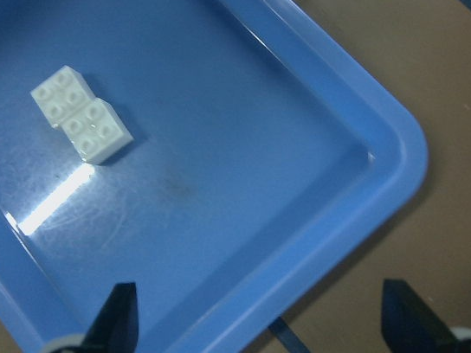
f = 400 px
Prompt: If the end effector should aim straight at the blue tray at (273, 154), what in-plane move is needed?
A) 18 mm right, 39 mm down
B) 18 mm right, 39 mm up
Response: B

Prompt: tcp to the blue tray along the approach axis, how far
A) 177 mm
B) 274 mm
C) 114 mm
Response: C

